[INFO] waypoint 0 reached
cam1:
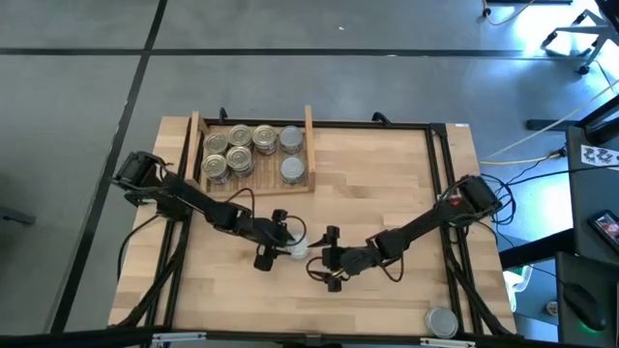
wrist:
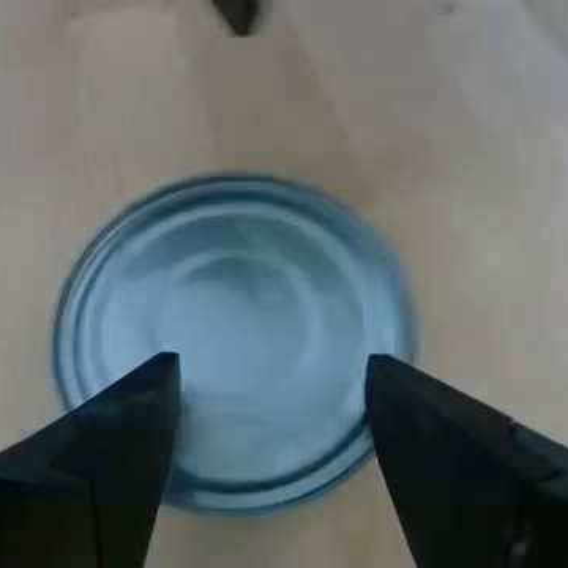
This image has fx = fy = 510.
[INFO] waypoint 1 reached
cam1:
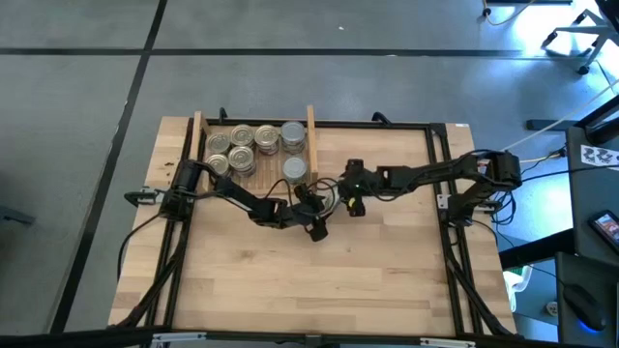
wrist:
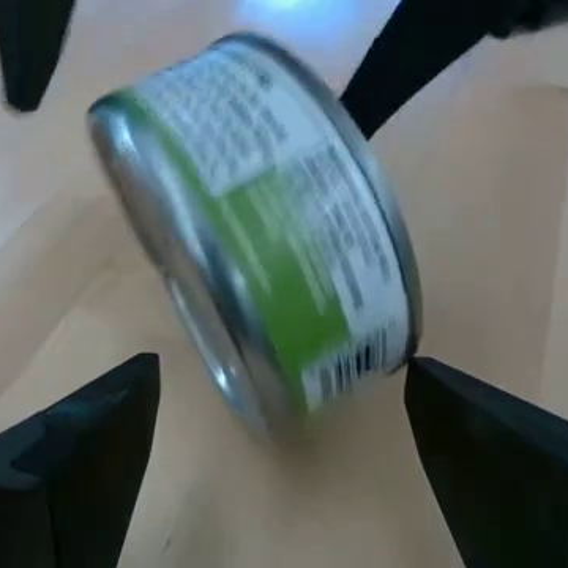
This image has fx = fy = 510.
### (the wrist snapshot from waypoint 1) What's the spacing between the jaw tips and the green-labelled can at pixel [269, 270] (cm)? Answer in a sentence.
Distance is 3.6 centimetres.

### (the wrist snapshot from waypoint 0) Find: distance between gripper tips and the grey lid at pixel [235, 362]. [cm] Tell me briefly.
1.1 centimetres away.

